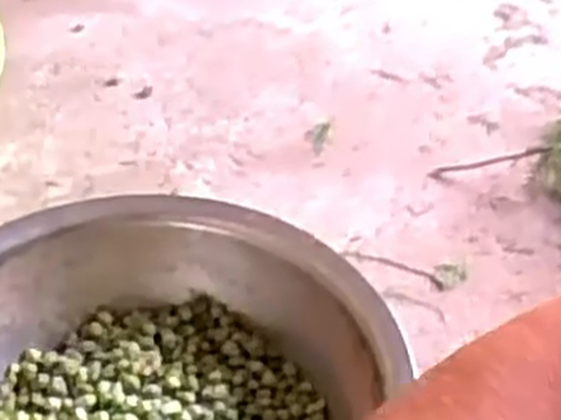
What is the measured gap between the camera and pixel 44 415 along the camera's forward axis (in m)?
0.847

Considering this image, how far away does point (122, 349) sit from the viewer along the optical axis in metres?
0.889

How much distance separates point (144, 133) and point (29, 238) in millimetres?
377

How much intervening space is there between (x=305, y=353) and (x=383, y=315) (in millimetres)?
123

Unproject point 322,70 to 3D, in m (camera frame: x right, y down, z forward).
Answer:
(0.052, -0.182, 1.321)

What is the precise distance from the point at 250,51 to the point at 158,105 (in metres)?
0.179

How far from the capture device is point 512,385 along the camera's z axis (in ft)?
0.947

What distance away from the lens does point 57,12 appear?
1414mm

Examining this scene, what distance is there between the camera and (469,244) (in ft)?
3.479

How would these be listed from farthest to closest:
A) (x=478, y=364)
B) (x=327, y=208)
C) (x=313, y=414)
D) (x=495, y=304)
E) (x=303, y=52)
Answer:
(x=303, y=52), (x=327, y=208), (x=495, y=304), (x=313, y=414), (x=478, y=364)

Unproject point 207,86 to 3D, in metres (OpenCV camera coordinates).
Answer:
(-0.095, -0.157, 1.260)

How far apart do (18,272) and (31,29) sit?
23.39 inches

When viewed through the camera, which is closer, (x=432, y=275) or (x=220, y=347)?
(x=220, y=347)

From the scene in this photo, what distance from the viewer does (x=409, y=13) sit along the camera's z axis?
1416 millimetres

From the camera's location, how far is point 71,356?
88.9cm

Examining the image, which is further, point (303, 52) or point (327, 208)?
point (303, 52)

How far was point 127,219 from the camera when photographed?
35.47 inches

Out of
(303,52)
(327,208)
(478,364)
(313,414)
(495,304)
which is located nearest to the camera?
(478,364)

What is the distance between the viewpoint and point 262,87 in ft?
4.289

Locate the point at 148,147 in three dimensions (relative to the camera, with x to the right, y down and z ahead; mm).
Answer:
(-161, -77, 1196)

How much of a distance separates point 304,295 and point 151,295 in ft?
0.512

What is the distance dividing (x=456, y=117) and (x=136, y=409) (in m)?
0.601
